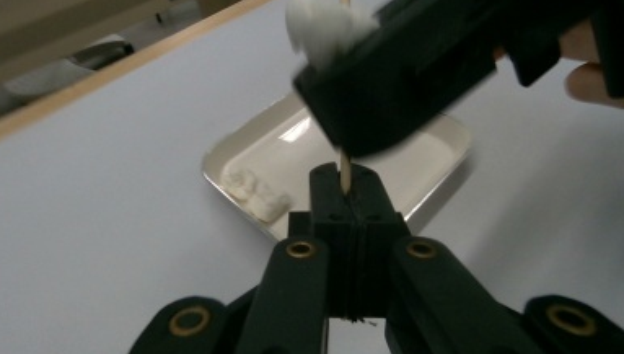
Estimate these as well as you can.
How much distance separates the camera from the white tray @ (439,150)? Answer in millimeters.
252
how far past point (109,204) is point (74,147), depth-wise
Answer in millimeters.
58
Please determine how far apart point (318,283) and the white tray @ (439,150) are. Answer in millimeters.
212
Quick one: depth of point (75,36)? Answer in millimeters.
1222
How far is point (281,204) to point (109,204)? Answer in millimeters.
142
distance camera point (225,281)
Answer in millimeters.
211
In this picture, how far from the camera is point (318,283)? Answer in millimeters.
63
